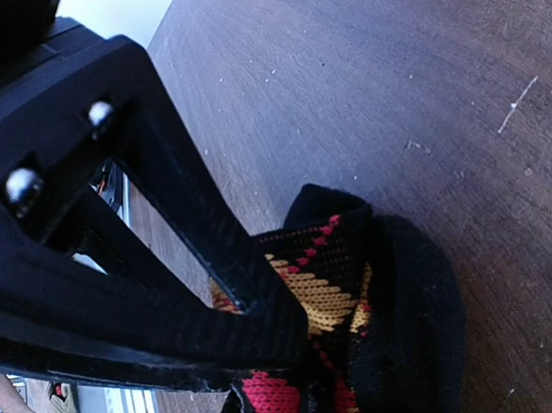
Give me the range from the camera to point [291, 23]. In cm, please. Roughly is fine. Depth: 15 cm.
How far does point [227, 380] lie from the point of view of this shot (cm)? Roughly is fine. It's 8 cm away.
Can you tell how far point [311, 317] is from the camera (cm)? Roughly is fine. Around 8 cm.
Along the viewing direction, how far away is point [366, 78] (cm)? Roughly is fine. It's about 10 cm away.
What's the depth to point [444, 67] (cm)? Roughly is fine. Roughly 8 cm.
